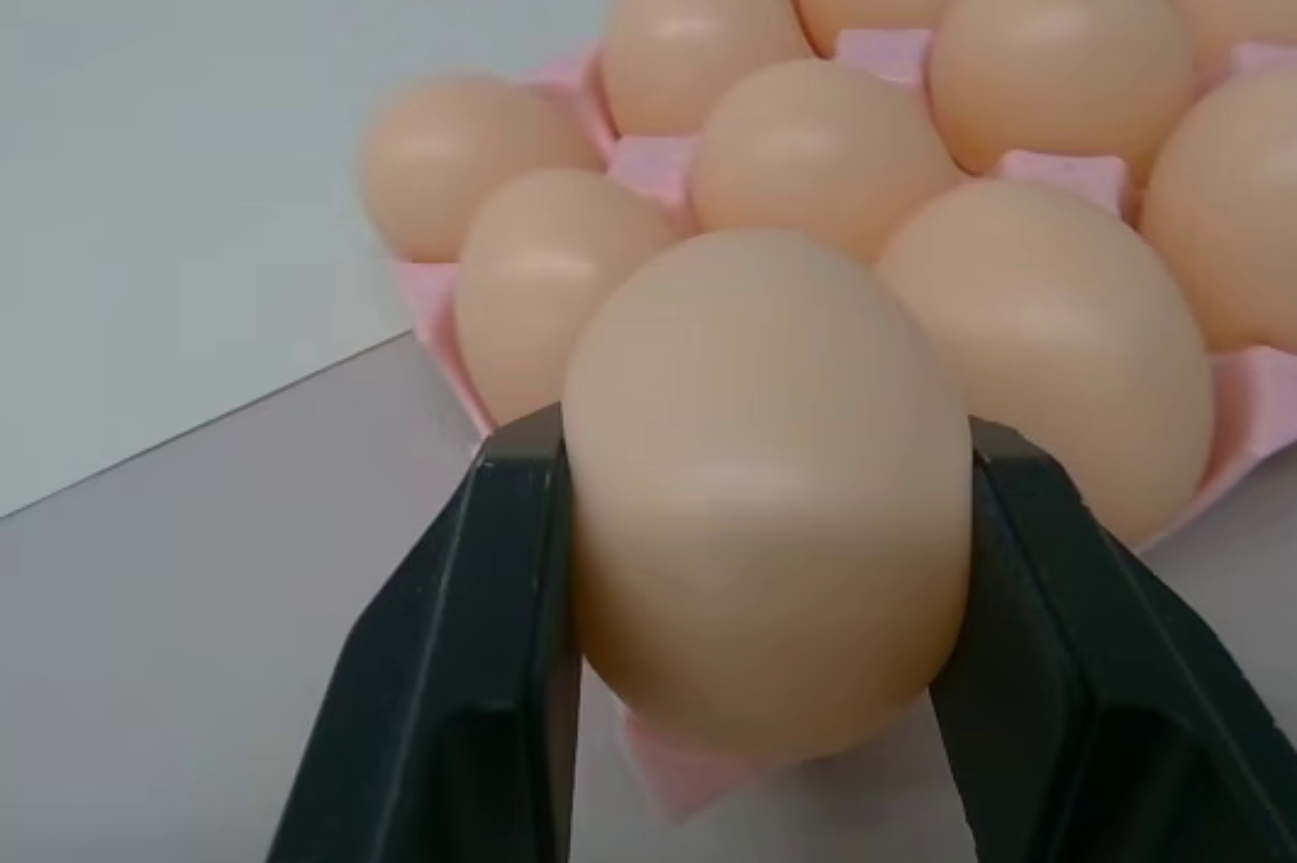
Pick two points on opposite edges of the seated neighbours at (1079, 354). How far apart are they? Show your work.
Physical span ≈ 4.7 cm
Edges: (951, 193), (1193, 496)
Apparent span = √((1193 − 951)² + (496 − 193)²) = 388 px
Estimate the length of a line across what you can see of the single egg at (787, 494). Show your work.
Physical span ≈ 3.2 cm
Edges: (576, 511), (970, 480)
Apparent span = √((970 − 576)² + (511 − 480)²) = 395 px
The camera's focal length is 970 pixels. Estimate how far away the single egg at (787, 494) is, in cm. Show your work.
Distance from the camera = focal length × physical span / apparent span = 970 × 3.2 / 395 = 7.9 cm
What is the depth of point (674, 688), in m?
0.077
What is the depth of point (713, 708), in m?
0.077
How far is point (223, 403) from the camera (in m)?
0.186
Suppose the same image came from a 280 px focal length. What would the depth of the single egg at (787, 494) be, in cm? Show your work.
Distance from the camera = focal length × physical span / apparent span = 280 × 3.2 / 395 = 2.3 cm
